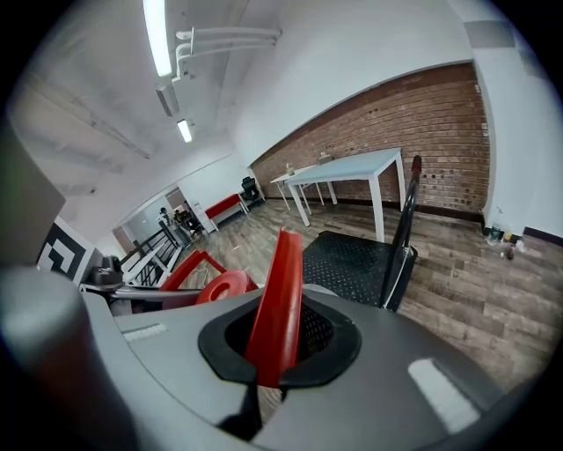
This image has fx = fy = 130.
Query: At which pixel can you see a cart, and how far away, in meters?
Result: column 352, row 261, 0.90 m
